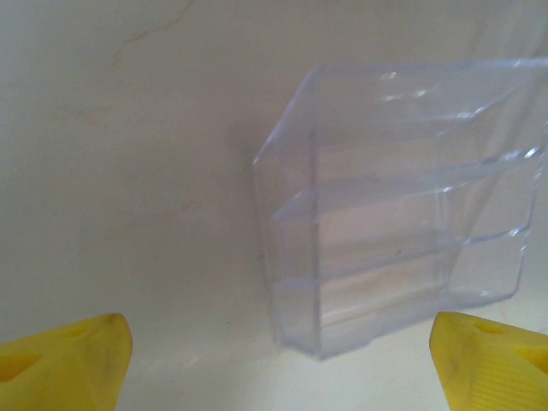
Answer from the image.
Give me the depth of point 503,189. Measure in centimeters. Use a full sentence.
The camera sees point 503,189 at a depth of 20.4 centimeters.

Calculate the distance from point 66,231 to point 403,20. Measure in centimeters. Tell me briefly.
Straight-line distance, point 66,231 to point 403,20: 18.6 centimeters.

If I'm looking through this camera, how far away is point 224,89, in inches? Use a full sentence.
In camera coordinates, point 224,89 has a depth of 5.8 inches.

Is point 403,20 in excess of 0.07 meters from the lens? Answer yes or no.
yes

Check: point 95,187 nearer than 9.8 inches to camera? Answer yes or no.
yes

